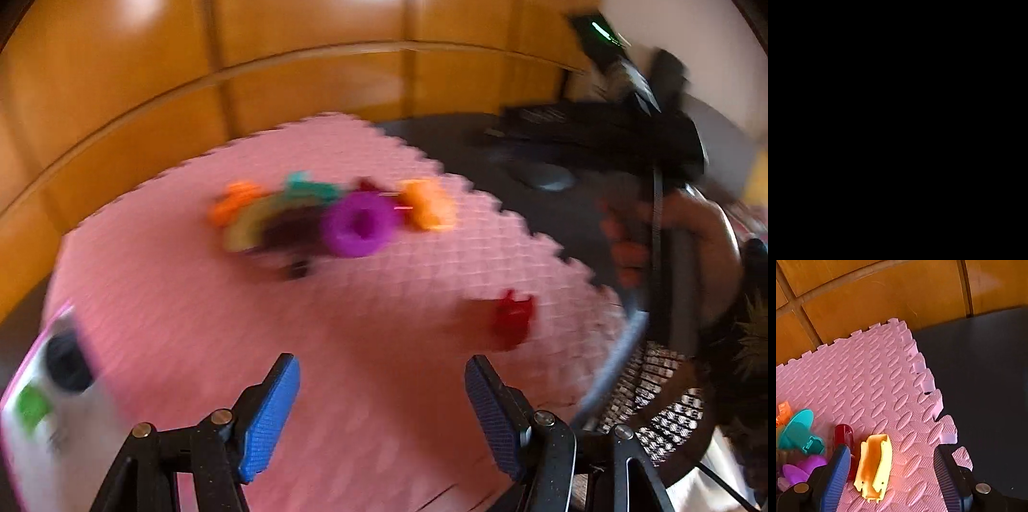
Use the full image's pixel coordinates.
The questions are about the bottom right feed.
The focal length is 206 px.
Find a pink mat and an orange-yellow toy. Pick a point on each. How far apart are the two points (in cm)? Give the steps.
Pink mat: at (862, 381), depth ≈ 33.3 cm
Orange-yellow toy: at (874, 466), depth ≈ 19.9 cm
Gap in the image plane ≈ 9.8 cm
Depth gap = 33.3 − 19.9 = 13.4 cm
Distance = √(gap in the image plane² + depth gap²) = √(9.8² + 13.4²) = 16.6 cm
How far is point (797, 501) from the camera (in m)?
0.066
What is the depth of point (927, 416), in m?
0.246
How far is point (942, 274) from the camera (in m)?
0.403
